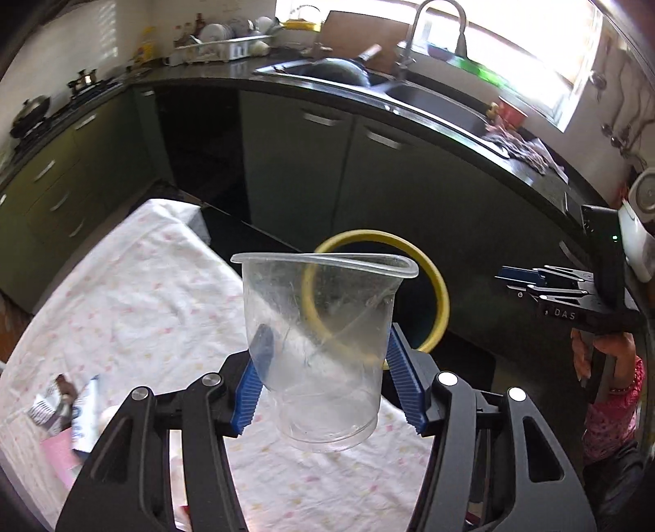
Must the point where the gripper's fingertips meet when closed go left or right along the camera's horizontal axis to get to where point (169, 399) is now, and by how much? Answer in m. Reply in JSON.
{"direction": "left", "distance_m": 0.053}

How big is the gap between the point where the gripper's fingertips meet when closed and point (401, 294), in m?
0.38

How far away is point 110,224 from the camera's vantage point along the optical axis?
1.14 metres

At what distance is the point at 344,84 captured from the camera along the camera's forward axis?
618 mm

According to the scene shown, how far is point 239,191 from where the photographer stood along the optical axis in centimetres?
101.2

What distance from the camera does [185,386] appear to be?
0.22 meters

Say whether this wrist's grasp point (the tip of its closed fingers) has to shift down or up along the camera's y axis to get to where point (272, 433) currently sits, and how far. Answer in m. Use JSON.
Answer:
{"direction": "down", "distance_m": 0.128}

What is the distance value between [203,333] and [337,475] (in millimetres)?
210

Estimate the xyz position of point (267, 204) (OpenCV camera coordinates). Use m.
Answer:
(-0.236, -0.267, 0.984)

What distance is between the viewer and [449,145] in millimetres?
468

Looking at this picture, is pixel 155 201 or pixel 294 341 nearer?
pixel 294 341

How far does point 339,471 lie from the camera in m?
0.19

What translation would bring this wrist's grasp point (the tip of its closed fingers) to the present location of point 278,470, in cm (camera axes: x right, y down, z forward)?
(-4.6, 16.2, 5.5)

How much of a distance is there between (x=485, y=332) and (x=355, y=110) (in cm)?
94.4

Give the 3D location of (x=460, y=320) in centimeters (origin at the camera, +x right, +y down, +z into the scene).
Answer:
(54.9, 20.6, 90.2)

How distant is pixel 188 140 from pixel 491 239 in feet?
4.03

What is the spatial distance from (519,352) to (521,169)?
82.2cm

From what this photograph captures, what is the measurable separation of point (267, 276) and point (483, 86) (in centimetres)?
112.0

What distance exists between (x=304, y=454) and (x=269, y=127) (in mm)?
804

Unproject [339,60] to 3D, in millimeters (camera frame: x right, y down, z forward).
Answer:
(47, -691, 620)

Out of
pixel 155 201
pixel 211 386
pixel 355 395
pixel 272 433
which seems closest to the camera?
pixel 211 386

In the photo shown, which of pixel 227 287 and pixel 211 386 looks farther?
pixel 227 287

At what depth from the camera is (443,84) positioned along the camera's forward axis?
0.73m

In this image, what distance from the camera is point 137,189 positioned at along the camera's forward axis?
1226 millimetres

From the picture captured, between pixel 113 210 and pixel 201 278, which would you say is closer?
pixel 201 278

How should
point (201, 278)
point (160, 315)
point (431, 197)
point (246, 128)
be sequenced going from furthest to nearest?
point (246, 128)
point (431, 197)
point (201, 278)
point (160, 315)

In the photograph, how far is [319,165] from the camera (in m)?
0.71
